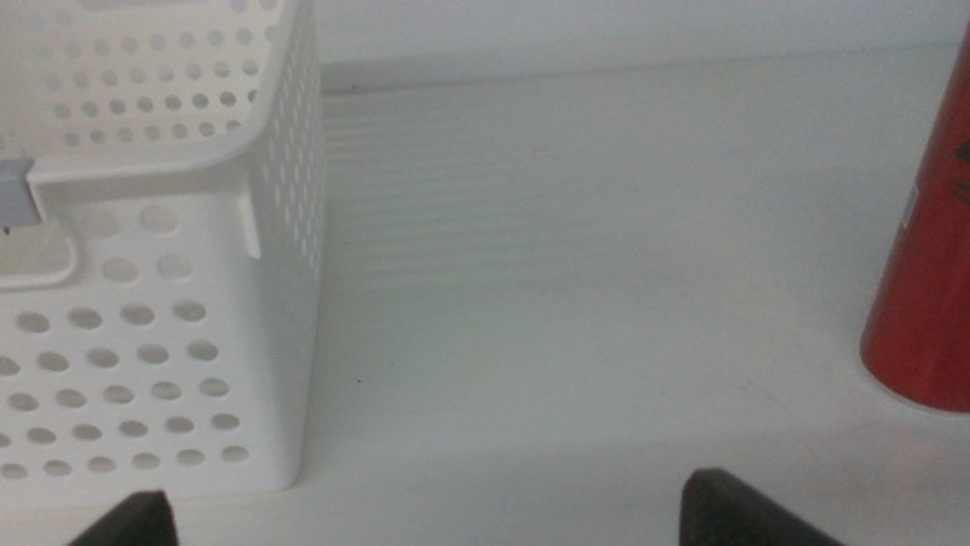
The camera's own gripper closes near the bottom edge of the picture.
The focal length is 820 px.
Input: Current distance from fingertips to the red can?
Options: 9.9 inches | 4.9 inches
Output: 9.9 inches
